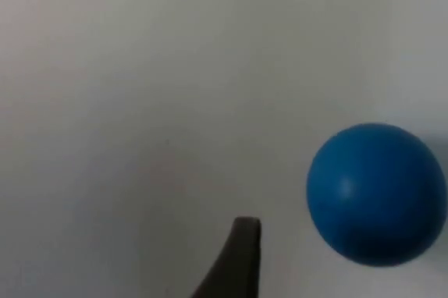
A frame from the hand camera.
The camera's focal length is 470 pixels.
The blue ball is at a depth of 0.138 m.
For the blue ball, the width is 0.042 m.
